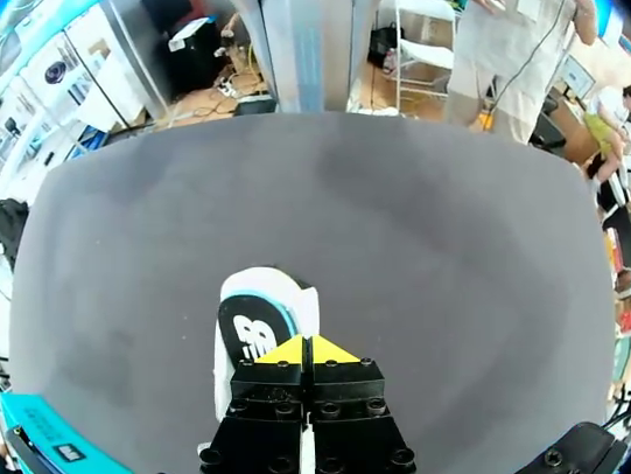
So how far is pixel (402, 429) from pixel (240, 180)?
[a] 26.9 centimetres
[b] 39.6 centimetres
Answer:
b
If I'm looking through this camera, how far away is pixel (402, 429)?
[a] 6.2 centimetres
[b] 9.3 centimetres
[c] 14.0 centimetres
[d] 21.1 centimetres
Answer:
d
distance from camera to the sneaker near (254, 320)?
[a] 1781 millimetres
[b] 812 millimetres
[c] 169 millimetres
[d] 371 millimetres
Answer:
c
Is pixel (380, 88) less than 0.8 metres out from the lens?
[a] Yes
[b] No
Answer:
b
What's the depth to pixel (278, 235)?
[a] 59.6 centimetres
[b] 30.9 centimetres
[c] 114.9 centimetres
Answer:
b
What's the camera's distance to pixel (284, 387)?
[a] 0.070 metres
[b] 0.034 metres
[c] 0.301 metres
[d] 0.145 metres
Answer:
a
